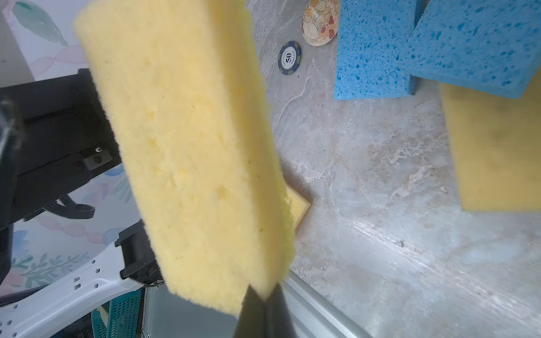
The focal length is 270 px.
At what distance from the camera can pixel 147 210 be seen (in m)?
0.114

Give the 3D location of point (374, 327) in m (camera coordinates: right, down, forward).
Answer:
(0.101, 0.144, 0.273)

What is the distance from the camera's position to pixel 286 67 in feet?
1.107

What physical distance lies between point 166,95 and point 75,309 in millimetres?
430

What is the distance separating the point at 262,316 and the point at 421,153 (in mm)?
207

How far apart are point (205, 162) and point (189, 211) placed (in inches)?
0.90

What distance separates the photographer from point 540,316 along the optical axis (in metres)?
0.185

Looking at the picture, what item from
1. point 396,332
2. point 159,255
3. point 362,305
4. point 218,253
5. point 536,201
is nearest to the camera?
point 218,253

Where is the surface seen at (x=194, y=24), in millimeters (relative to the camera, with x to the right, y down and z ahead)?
(-20, -36, 67)

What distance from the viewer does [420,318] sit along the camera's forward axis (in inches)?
9.48

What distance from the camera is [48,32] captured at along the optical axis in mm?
479

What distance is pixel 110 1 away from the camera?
3.21 inches

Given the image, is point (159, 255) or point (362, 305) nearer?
point (159, 255)

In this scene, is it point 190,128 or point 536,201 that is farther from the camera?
point 536,201

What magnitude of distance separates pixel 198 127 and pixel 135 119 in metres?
0.034

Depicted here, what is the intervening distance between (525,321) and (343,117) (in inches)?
7.82

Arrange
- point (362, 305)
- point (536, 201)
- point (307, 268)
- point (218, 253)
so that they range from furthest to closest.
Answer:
1. point (307, 268)
2. point (362, 305)
3. point (536, 201)
4. point (218, 253)

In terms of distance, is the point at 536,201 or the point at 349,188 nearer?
the point at 536,201

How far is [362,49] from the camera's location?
247mm

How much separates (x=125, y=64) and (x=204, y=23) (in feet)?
0.134

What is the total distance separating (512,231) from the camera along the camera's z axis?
0.627 ft

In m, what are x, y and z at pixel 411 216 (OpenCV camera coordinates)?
(0.124, 0.038, 0.240)

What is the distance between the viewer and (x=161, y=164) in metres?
0.097
